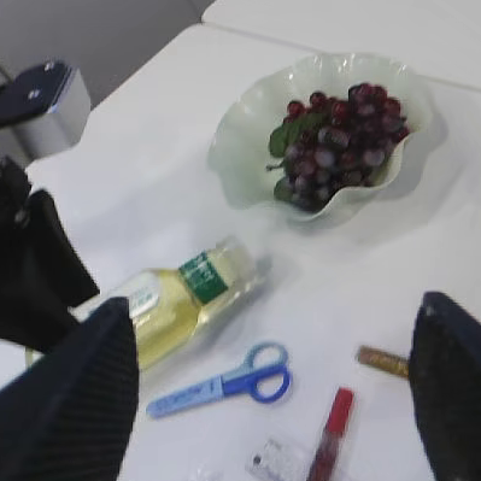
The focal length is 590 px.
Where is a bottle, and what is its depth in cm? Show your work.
Location: (172, 303)
Endpoints: (152, 268), (192, 336)
Apparent span = sqrt((192 - 152)^2 + (336 - 268)^2) = 79 px
Actual span ≈ 7.0 cm
Depth = focal length * actual span / apparent span = 590 * 7.0 / 79 = 52.3 cm
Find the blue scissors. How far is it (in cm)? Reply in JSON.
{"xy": [240, 381], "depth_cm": 47.4}
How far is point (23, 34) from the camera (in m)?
1.25
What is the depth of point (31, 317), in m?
0.32
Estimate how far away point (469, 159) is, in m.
0.55
